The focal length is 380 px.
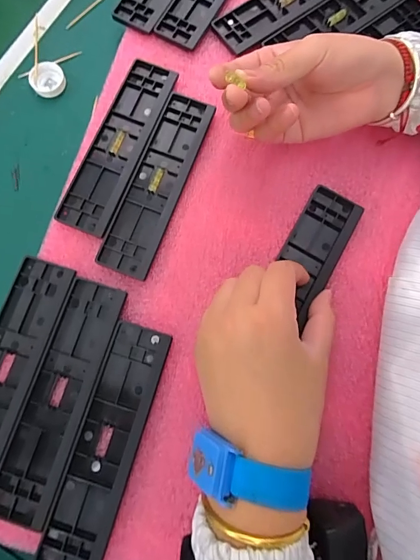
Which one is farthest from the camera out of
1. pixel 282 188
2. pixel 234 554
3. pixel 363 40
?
pixel 282 188

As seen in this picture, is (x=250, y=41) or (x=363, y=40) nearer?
(x=363, y=40)

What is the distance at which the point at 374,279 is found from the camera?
1.019 ft

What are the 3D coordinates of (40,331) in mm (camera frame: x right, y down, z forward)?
(-125, 33, 291)

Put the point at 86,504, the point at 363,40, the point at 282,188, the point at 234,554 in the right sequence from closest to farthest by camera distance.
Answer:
1. the point at 234,554
2. the point at 363,40
3. the point at 86,504
4. the point at 282,188

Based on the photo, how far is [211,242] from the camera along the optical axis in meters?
0.31

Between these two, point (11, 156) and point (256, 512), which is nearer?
point (256, 512)

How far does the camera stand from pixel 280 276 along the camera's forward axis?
0.25 m

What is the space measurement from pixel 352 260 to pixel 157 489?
0.22 meters

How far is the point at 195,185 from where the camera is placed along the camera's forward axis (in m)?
0.31

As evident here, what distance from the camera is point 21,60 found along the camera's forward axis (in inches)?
12.80

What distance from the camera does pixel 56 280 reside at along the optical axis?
11.66 inches

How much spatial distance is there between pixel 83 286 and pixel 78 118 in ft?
0.54

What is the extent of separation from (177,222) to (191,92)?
0.12 meters

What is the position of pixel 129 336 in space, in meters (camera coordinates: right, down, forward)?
(-0.060, 0.036, 0.294)

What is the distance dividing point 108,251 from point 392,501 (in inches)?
9.67

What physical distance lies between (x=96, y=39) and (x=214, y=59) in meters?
0.12

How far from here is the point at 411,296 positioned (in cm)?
26.7

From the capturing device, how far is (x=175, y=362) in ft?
0.98

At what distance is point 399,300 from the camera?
273 mm

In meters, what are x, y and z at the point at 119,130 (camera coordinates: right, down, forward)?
(-0.077, -0.131, 0.306)

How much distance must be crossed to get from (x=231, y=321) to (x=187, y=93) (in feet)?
0.67
